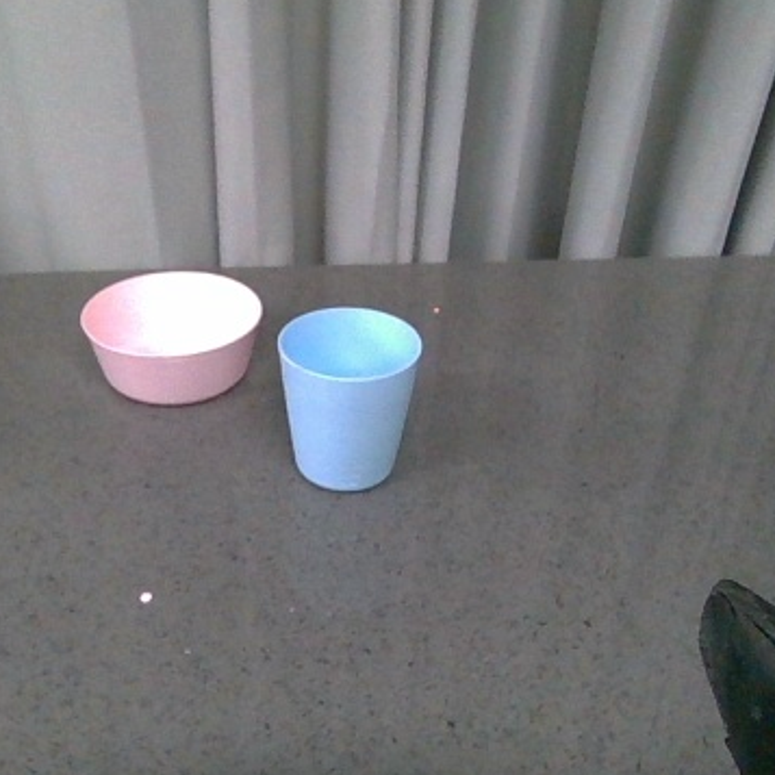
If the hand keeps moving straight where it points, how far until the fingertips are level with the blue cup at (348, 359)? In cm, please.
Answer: 37.9
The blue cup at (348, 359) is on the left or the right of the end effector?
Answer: right
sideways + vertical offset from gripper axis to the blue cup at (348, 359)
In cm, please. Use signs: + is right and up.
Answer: 3.6, -15.7
